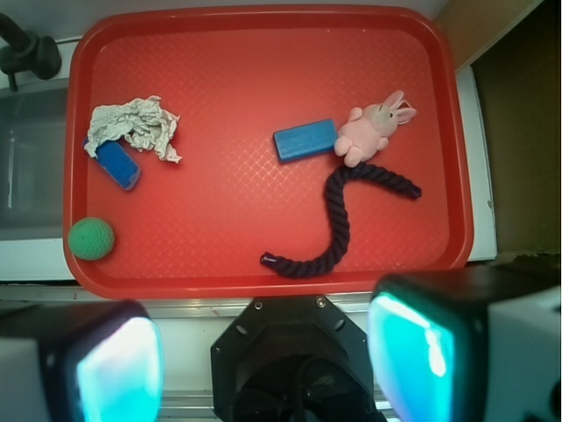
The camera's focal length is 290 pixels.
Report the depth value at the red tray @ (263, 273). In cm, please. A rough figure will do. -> about 31 cm
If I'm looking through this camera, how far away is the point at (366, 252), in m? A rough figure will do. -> about 0.32 m
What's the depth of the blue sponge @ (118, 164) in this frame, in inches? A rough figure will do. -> about 12 in
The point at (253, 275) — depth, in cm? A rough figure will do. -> about 31 cm
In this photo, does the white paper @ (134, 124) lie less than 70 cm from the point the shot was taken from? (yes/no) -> yes
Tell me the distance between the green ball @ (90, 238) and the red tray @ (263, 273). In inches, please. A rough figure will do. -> about 7 in
